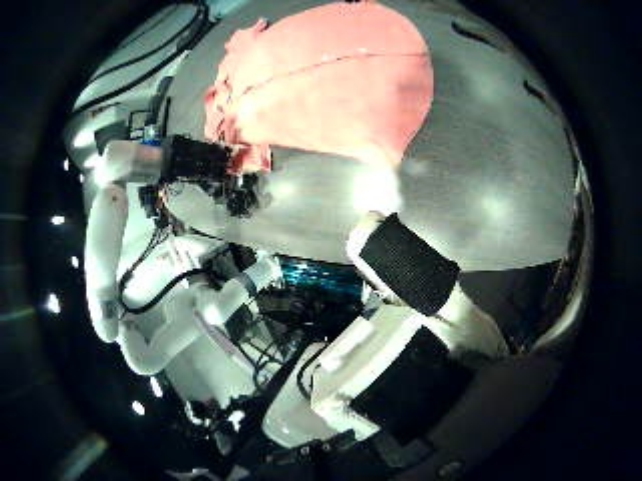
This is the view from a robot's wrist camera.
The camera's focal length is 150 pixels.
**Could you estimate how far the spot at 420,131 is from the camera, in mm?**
It's 178 mm away.

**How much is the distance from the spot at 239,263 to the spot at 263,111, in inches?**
That's roughly 86.0 in.

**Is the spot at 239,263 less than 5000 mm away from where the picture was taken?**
Yes

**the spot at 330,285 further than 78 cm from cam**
No

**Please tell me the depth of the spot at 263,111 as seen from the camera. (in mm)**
265 mm.

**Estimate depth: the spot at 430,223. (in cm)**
Approximately 22.4 cm.

